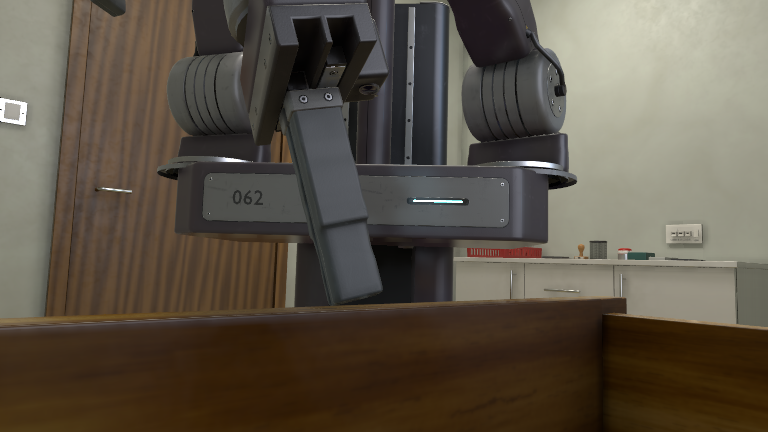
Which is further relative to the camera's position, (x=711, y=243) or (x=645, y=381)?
(x=711, y=243)

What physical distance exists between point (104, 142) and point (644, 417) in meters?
2.117

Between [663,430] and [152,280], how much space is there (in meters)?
2.091

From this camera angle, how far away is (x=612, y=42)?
2.674 metres

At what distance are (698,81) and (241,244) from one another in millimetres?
2209

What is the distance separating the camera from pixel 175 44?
2.171m

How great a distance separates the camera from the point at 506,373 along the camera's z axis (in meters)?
0.247

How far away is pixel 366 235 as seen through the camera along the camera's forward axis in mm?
255

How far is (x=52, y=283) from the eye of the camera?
5.997 ft

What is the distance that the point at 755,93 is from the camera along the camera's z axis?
2.179 metres

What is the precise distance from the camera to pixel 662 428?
28.1cm

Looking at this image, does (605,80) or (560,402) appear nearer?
(560,402)

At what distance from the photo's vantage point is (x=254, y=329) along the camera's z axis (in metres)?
0.162

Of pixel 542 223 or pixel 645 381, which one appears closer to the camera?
pixel 645 381

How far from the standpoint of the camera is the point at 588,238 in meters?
2.683

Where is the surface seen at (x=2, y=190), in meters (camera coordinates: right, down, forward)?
(-1.316, -0.088, 1.775)

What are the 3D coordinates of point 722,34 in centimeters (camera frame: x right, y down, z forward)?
(150.8, -80.9, 229.2)

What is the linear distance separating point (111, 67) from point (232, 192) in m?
1.785

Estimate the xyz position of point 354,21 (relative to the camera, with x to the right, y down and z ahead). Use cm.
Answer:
(-1.3, -8.8, 23.2)

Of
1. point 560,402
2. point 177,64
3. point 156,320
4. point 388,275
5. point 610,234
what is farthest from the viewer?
point 610,234

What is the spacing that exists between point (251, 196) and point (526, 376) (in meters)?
0.385

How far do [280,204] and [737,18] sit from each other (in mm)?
2522

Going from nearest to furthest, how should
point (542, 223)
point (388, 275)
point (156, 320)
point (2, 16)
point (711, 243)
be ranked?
1. point (156, 320)
2. point (542, 223)
3. point (388, 275)
4. point (2, 16)
5. point (711, 243)
